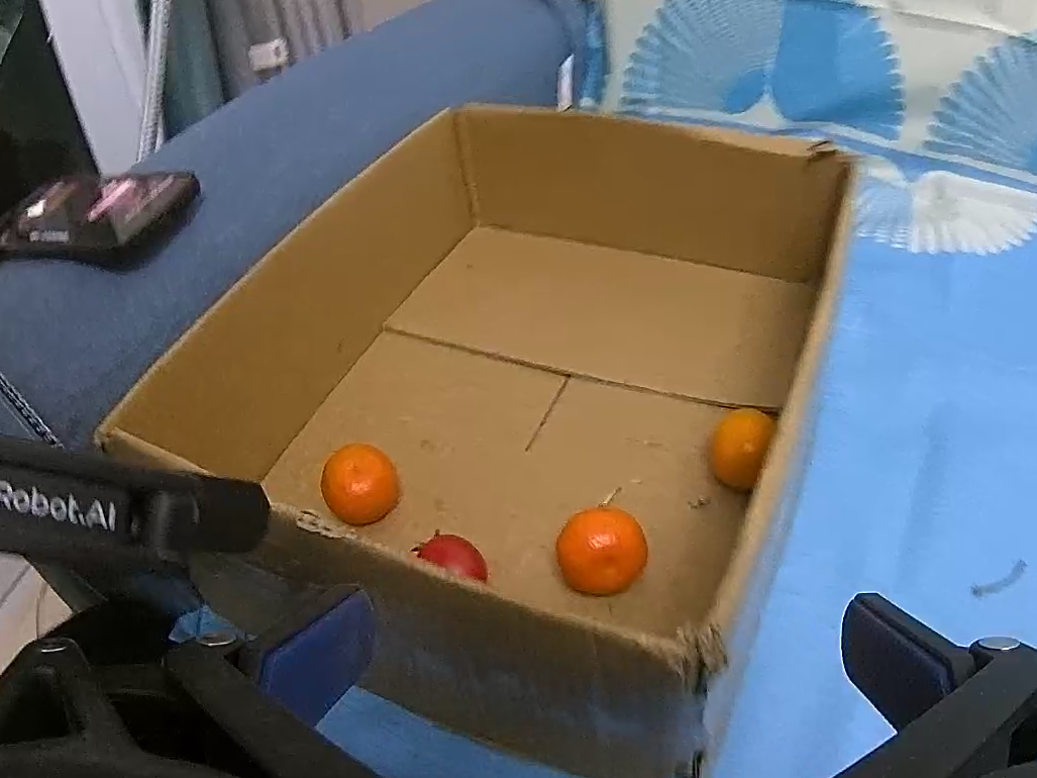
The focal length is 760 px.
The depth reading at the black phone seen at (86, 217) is 13.9 inches.
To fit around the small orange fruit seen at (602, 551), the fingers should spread 1.6 inches.
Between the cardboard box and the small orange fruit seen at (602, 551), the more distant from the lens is the cardboard box.
